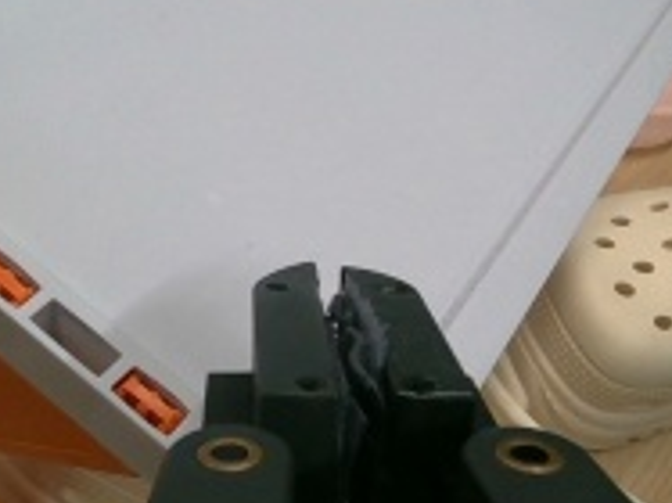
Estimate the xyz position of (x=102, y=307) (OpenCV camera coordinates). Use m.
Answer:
(-0.033, 0.008, 0.108)

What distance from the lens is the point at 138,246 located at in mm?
116

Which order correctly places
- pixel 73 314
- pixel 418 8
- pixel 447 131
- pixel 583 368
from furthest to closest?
pixel 583 368
pixel 418 8
pixel 447 131
pixel 73 314

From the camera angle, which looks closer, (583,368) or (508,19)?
(508,19)

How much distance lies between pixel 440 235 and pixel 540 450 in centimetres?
7.0

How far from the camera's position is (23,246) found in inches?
4.28

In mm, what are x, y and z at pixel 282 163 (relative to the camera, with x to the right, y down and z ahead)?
(-10, -15, 137)

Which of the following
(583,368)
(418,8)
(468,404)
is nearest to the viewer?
(468,404)

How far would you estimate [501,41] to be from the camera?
18.1 centimetres

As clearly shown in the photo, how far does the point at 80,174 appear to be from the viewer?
0.120 m

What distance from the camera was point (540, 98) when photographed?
0.570 ft

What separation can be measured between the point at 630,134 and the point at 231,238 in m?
0.096

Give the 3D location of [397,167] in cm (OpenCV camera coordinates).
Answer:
(1.1, -1.5, 14.7)

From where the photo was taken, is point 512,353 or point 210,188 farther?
point 512,353

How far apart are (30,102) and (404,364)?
0.080 metres

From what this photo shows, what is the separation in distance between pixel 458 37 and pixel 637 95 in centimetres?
4.3

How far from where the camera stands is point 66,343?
0.339 feet

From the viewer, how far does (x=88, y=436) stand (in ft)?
0.371

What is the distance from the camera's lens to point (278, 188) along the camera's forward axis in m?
0.133

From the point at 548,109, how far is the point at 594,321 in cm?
14.9

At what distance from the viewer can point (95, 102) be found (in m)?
0.129

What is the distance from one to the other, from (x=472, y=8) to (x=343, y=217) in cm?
7.5

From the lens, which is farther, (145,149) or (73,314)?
(145,149)
